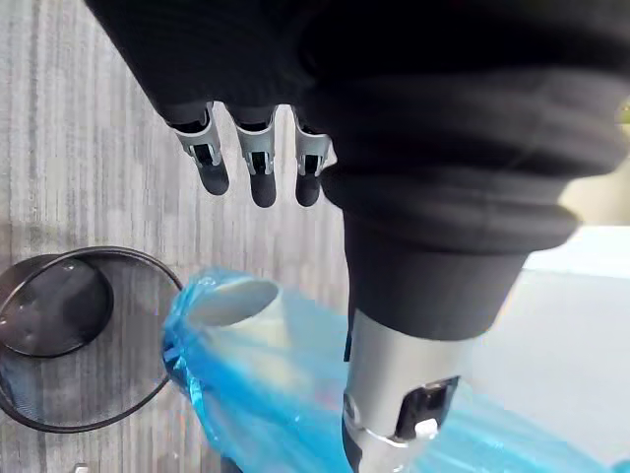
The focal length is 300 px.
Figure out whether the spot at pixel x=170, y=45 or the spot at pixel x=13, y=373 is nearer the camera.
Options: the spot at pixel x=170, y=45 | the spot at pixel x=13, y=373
the spot at pixel x=170, y=45
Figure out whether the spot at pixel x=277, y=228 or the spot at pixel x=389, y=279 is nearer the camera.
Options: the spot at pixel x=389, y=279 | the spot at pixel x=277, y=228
the spot at pixel x=389, y=279
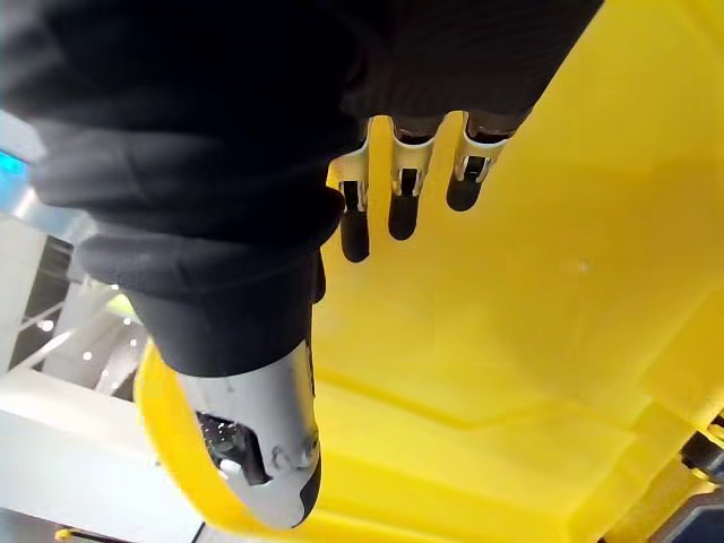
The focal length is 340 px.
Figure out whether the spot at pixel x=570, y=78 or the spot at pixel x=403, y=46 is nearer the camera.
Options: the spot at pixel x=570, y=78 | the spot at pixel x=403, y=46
the spot at pixel x=403, y=46
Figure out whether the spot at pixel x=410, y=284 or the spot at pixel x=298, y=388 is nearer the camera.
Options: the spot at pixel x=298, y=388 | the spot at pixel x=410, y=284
the spot at pixel x=298, y=388
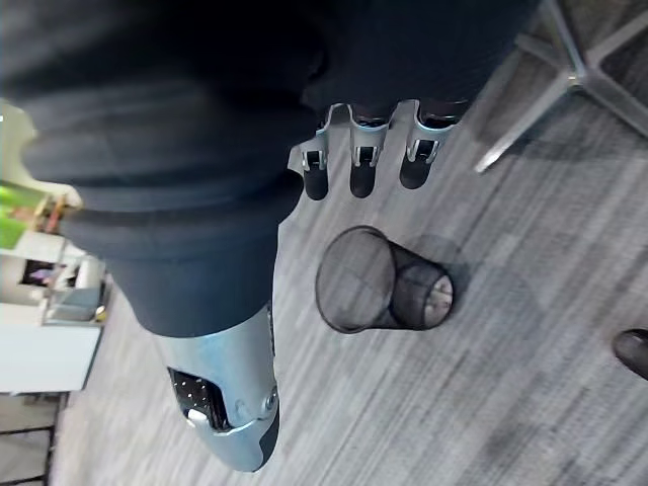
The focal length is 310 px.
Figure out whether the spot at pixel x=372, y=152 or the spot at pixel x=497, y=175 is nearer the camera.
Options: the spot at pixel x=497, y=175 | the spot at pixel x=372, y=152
the spot at pixel x=372, y=152
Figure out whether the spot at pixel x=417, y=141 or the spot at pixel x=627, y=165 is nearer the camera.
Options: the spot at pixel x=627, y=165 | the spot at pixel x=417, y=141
the spot at pixel x=417, y=141
